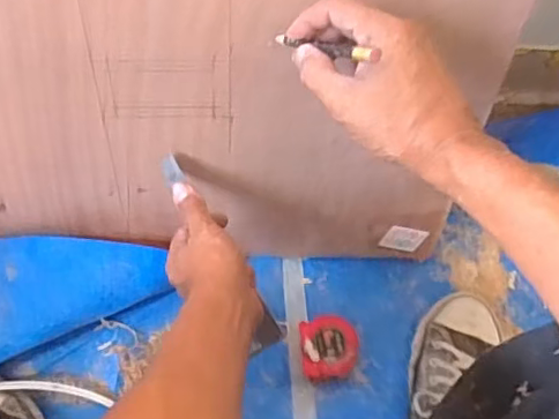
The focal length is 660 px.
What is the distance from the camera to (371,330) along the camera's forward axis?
0.78m

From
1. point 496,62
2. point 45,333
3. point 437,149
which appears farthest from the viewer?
point 45,333

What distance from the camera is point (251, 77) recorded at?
0.56 meters

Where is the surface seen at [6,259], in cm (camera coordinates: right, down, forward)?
(-29.6, 5.4, 70.0)

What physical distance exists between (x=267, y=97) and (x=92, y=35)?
161 millimetres

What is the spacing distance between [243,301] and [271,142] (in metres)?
0.18

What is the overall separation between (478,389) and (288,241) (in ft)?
0.86

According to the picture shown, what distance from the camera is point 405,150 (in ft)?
1.42

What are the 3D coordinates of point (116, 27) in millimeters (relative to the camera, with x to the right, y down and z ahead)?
(-132, -147, 513)

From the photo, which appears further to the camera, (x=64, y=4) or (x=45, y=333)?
(x=45, y=333)

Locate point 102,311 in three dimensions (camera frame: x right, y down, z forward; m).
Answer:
(-0.188, 0.106, 0.697)

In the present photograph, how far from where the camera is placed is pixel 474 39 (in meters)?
0.54

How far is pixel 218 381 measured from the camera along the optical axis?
0.41m

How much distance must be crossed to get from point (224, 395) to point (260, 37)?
279 mm

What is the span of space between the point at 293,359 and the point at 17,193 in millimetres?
348

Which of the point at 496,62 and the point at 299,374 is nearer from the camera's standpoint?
the point at 496,62

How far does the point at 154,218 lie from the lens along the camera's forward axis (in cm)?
71.4

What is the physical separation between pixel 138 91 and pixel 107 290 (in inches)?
9.14

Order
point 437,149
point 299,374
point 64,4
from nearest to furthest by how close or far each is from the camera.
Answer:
point 437,149 → point 64,4 → point 299,374

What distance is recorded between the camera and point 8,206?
0.69m

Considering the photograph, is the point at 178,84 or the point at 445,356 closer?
the point at 178,84

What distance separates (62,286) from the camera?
2.244 ft

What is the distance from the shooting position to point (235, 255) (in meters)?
0.55
